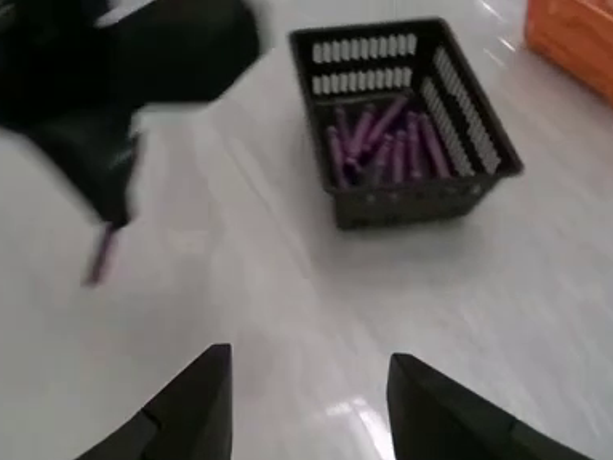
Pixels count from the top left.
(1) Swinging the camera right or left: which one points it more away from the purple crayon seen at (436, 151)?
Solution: left
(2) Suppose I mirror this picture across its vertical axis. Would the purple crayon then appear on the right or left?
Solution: left
